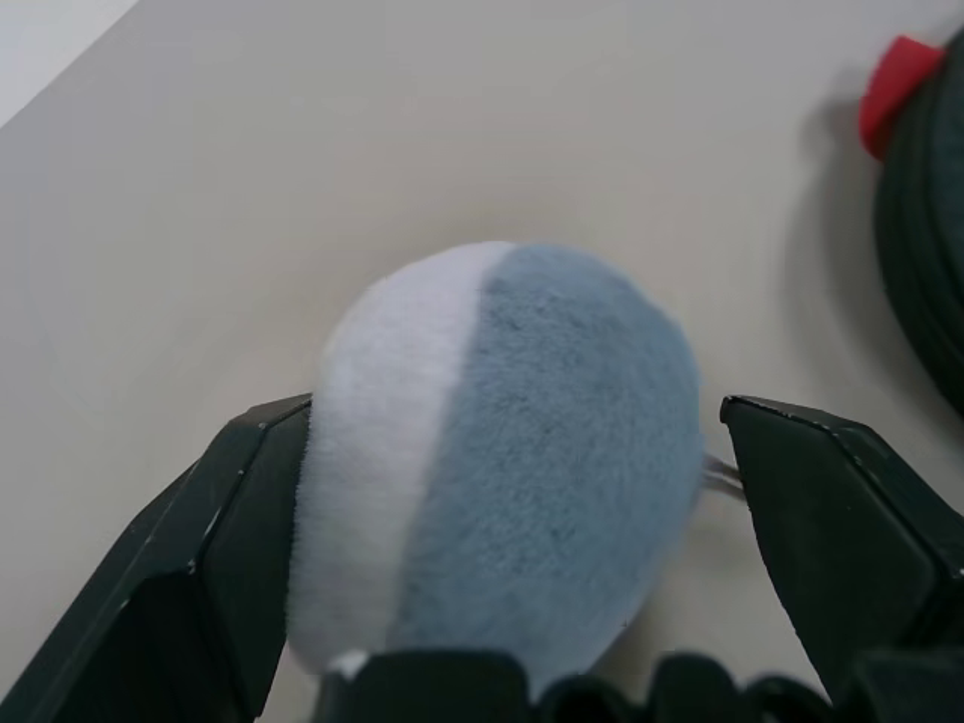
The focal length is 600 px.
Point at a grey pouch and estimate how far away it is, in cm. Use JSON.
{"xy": [506, 469], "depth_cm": 8.1}
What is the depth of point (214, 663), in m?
0.064
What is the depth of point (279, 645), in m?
0.073
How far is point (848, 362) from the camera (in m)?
0.124
